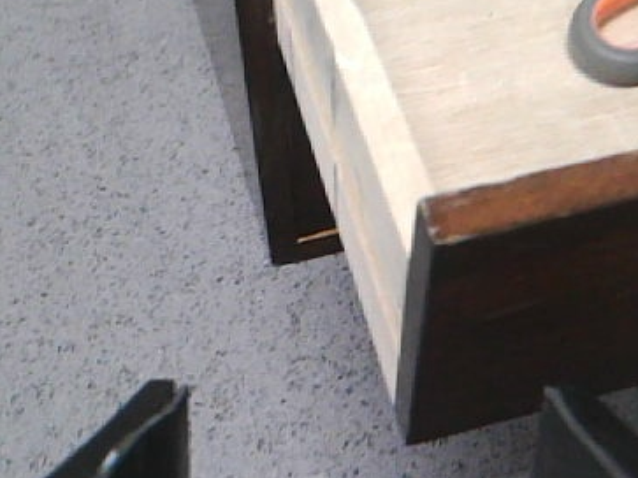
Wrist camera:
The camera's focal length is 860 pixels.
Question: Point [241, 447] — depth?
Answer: 31.6 cm from the camera.

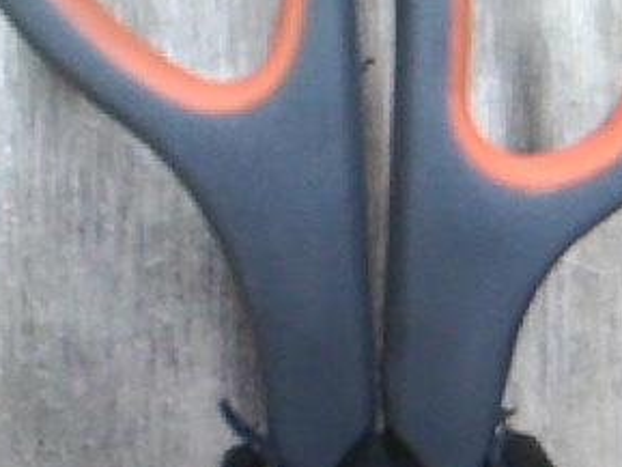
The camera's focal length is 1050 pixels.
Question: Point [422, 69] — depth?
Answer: 10.5 cm from the camera.

